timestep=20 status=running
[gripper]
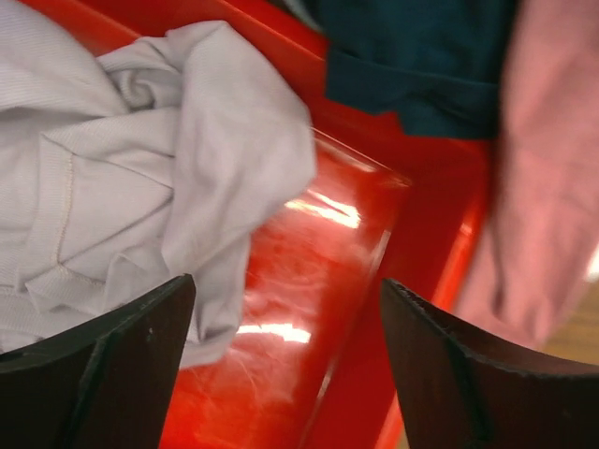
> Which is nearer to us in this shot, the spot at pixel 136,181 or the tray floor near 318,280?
spot at pixel 136,181
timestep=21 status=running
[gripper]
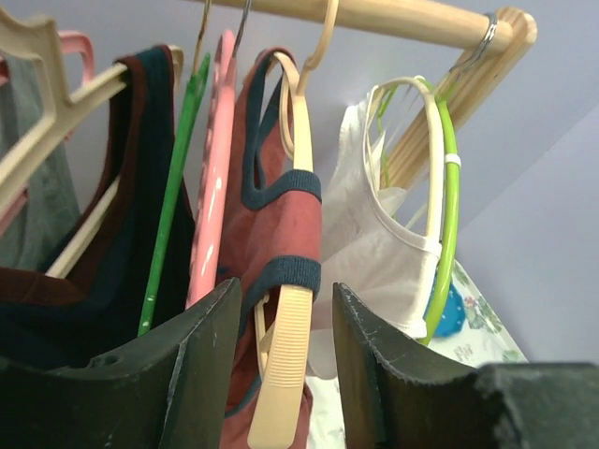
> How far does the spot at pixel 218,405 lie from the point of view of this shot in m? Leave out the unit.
0.105
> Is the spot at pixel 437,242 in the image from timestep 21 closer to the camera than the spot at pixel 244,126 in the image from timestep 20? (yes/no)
no
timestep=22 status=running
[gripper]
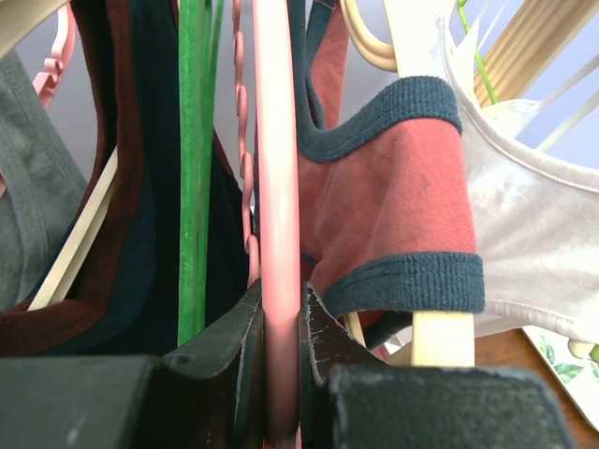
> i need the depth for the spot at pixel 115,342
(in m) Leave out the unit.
0.196
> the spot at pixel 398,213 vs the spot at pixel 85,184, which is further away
spot at pixel 85,184
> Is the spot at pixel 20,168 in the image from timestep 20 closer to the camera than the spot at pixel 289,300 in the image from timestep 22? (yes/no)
no
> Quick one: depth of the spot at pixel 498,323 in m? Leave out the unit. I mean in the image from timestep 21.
0.907
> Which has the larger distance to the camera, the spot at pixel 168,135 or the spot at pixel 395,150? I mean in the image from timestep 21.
spot at pixel 395,150
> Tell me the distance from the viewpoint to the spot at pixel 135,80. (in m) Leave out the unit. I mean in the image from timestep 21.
0.267
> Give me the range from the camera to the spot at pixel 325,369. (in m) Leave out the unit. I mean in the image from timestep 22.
0.065
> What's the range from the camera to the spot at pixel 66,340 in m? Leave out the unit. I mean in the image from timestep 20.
0.083
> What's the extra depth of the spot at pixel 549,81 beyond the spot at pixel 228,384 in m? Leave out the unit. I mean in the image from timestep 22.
0.236
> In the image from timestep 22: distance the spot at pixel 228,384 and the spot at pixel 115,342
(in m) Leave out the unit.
0.165
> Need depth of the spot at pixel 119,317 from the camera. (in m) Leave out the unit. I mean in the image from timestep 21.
0.300
